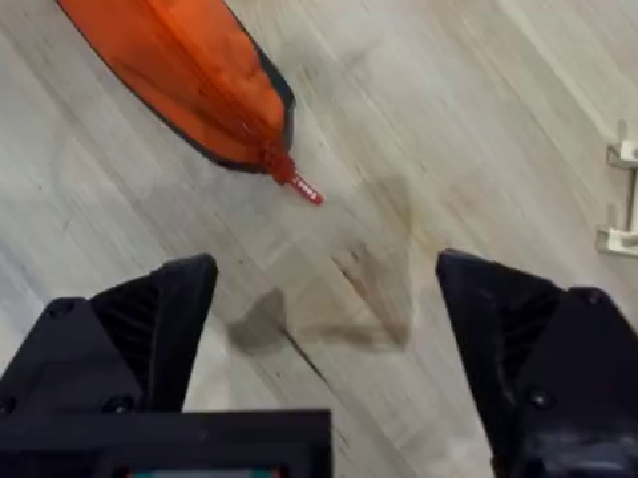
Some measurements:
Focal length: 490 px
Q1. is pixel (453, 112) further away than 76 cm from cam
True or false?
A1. False.

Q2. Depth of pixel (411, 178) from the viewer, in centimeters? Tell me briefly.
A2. It's 36.3 cm away.

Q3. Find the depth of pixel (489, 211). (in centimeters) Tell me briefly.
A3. 36.6 cm or so.

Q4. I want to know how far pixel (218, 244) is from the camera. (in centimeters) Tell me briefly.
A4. Estimated at 35.1 cm.

